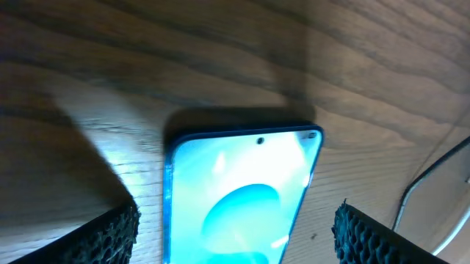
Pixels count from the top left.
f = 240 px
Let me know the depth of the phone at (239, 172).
4.1 inches or so.
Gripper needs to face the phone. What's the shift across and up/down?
You'd go 0.1 inches right and 0.4 inches up.
